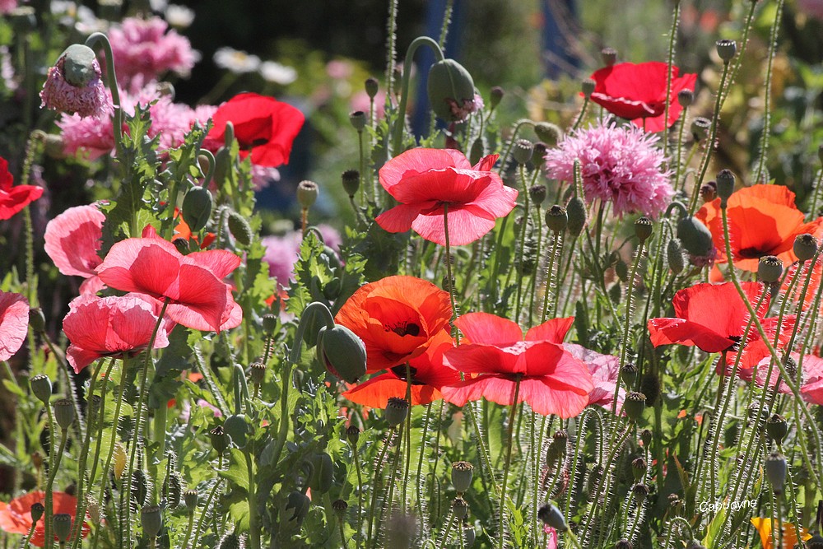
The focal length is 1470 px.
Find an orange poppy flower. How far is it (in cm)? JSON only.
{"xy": [395, 318], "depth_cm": 74.7}
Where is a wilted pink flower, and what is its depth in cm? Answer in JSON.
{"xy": [615, 167], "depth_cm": 87.6}
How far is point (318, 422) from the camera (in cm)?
76.6
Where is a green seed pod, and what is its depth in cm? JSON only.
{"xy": [449, 90], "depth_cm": 86.3}
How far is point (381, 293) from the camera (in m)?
0.746
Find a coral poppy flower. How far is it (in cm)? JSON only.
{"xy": [518, 365], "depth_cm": 71.3}
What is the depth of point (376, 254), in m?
0.899
